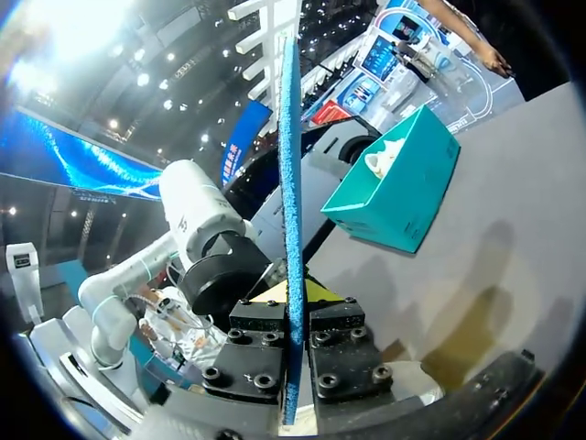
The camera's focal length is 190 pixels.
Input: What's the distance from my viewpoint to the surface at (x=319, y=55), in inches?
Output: Roughly 225.1 in.
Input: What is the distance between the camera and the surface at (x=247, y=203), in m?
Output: Roughly 2.675 m.
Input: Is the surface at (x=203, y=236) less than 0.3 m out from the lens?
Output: Yes.
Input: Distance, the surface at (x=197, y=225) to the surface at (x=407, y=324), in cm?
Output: Roughly 31.7 cm.
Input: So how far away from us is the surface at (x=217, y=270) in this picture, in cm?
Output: Roughly 15.2 cm.
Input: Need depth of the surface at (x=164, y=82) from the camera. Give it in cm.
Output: Roughly 320.9 cm.
